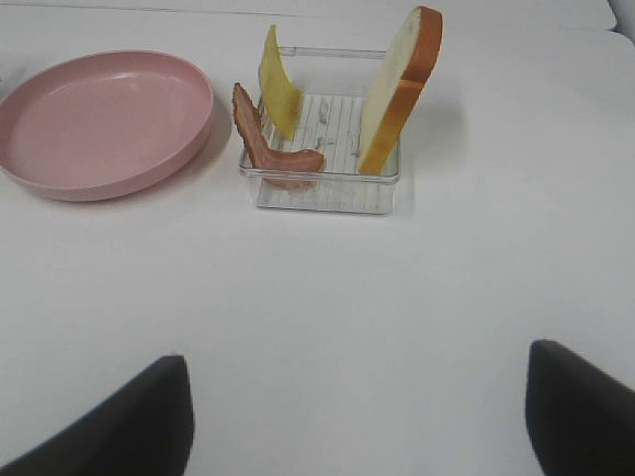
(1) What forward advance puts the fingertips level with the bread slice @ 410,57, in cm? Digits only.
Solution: 34.3
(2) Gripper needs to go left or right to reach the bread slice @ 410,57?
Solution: right
